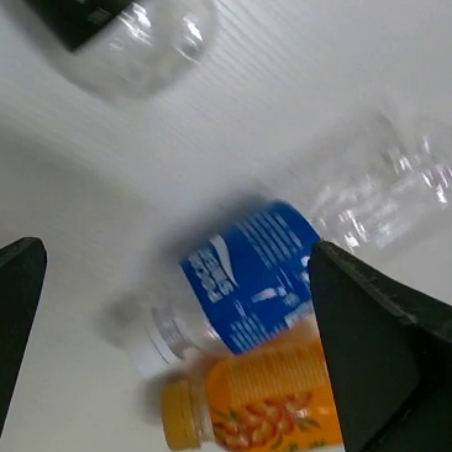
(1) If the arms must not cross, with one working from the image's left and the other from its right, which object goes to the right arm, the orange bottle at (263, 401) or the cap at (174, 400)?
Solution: the orange bottle
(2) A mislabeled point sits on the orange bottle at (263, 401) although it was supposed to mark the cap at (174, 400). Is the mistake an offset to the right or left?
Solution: right
